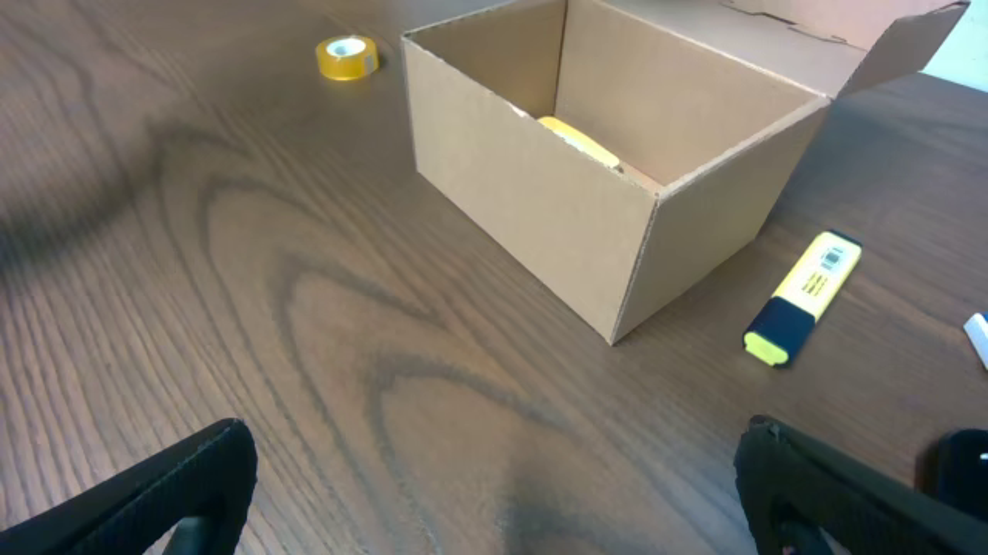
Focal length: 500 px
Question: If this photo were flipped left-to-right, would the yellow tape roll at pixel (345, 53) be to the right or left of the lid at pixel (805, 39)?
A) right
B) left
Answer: A)

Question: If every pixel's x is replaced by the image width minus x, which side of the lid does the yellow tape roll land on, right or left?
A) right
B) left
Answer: A)

